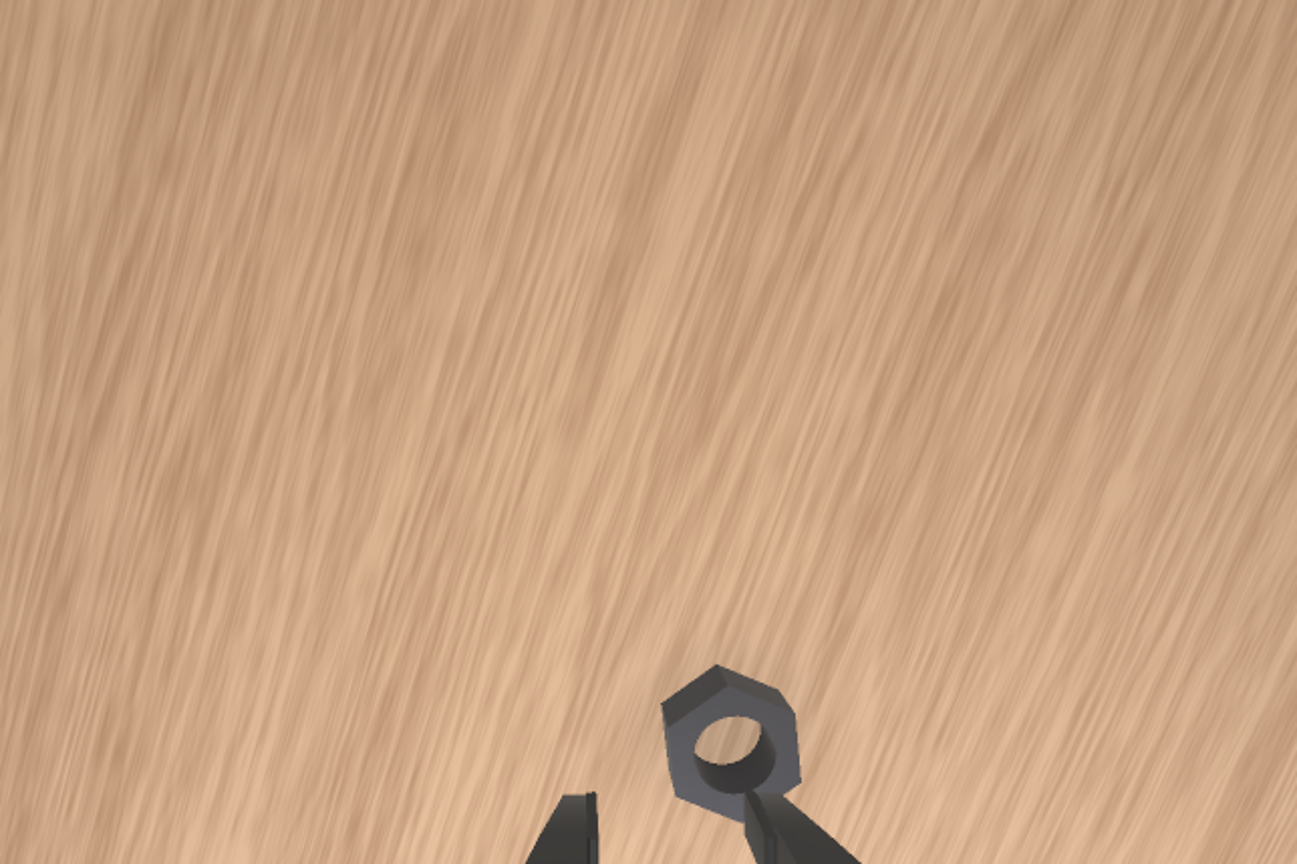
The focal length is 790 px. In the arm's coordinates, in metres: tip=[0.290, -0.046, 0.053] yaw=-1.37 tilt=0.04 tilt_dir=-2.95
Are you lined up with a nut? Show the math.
Nut: pixel (748, 772)
Where the gripper would land: (625, 615)
Gap right in the image ~ 0.038 m
Gap up in the image ~ -0.049 m
Image right, in the arm's axes = (cos(yaw), sin(yaw)) = (cos(-1.37), sin(-1.37)) = (0.199, -0.980)
Image up, in the arm's axes = (-sin(yaw), cos(yaw)) = (0.980, 0.199)
Move = gap right * image right + gap up * image up = 0.038 * (0.199, -0.980) + (-0.049) * (0.980, 0.199) = (-0.040, -0.047) m
Target = tip + move = (0.290, -0.046) + (-0.040, -0.047) = (0.250, -0.093) m
Distance to move = sqrt((-0.040)**2 + (-0.047)**2) = 0.062 m
Lined up (within 0.02 m)? 0.062 >= 0.02, so no
